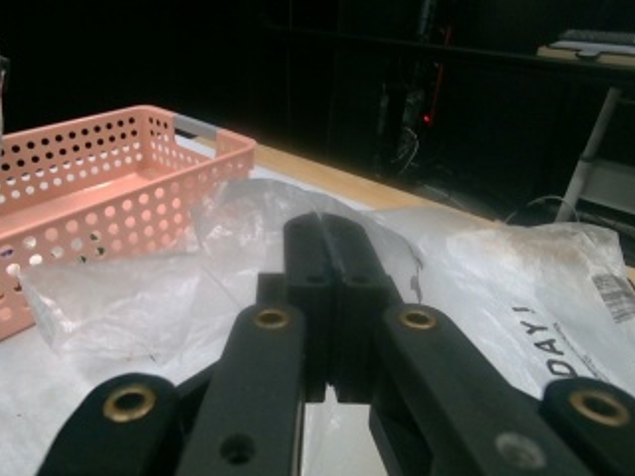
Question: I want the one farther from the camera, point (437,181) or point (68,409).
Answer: point (437,181)

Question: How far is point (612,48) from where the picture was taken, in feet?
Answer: 4

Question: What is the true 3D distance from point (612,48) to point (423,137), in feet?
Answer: 3

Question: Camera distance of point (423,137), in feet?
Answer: 7

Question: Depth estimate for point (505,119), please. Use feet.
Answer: 6

